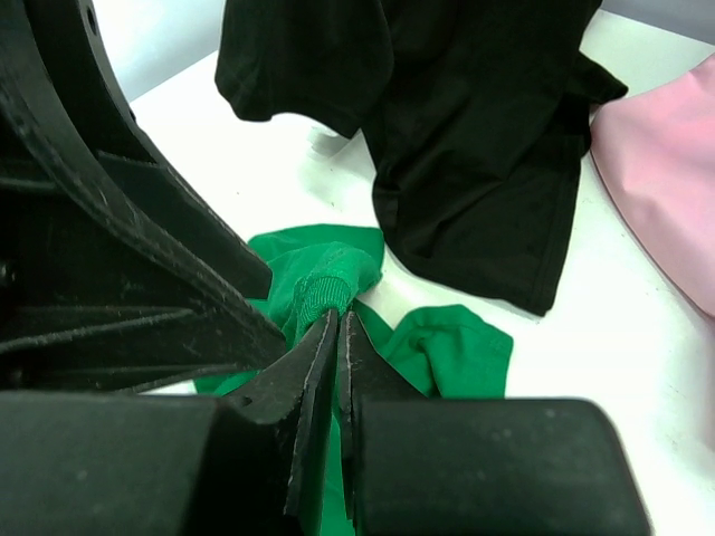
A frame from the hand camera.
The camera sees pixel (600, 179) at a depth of forty-one centimetres.
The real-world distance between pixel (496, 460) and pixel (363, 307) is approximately thirty-four centimetres.
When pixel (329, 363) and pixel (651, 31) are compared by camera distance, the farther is pixel (651, 31).
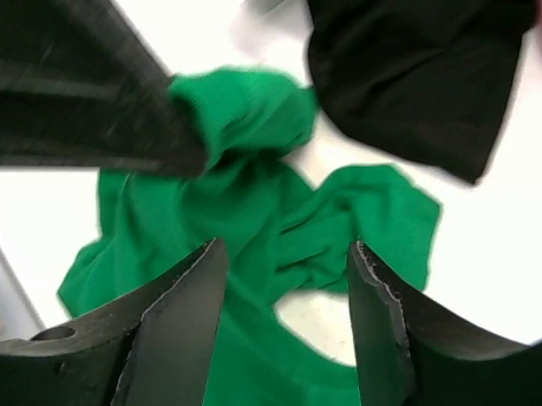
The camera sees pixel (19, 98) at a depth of thirteen centimetres.
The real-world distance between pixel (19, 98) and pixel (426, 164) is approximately twenty-nine centimetres.
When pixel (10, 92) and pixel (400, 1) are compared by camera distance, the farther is pixel (400, 1).
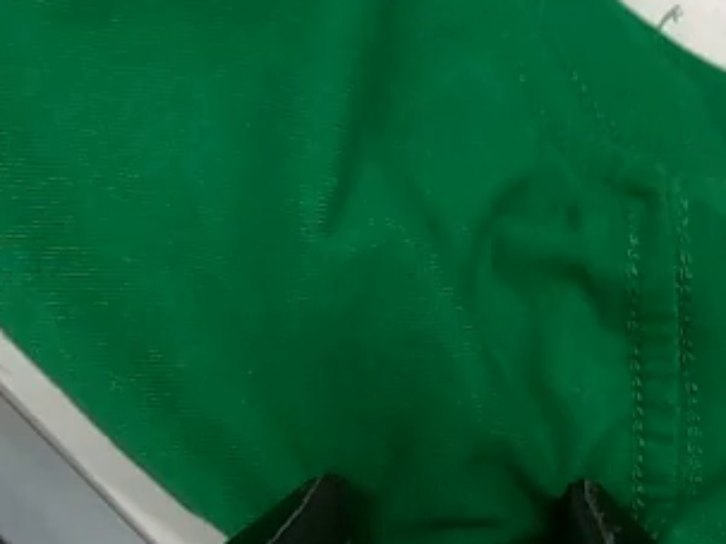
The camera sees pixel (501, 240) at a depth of fourteen centimetres.
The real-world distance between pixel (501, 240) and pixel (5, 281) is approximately eight centimetres.
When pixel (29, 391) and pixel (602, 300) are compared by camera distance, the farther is pixel (29, 391).
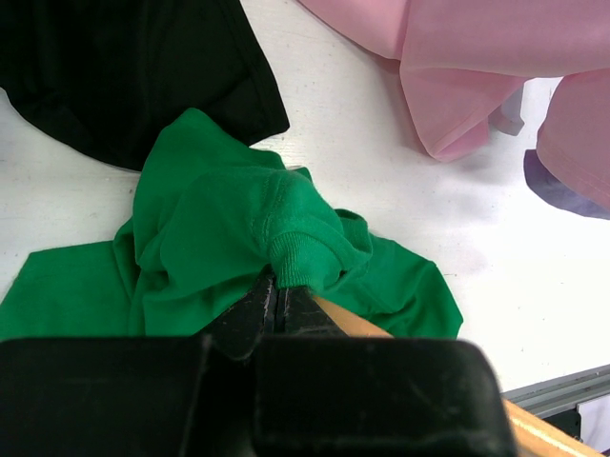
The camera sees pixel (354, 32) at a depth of thirty-three centimetres.
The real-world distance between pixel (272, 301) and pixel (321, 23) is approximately thirty-one centimetres.
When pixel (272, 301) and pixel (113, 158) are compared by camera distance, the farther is pixel (113, 158).
